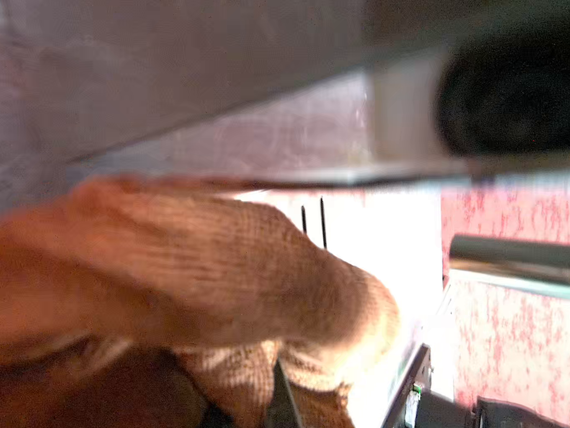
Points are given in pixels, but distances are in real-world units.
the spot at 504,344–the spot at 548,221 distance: 23.9 centimetres
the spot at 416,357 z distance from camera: 44.7 centimetres
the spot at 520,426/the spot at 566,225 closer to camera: The spot at 520,426
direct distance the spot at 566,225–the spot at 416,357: 32.9 centimetres
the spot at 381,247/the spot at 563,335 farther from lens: The spot at 563,335
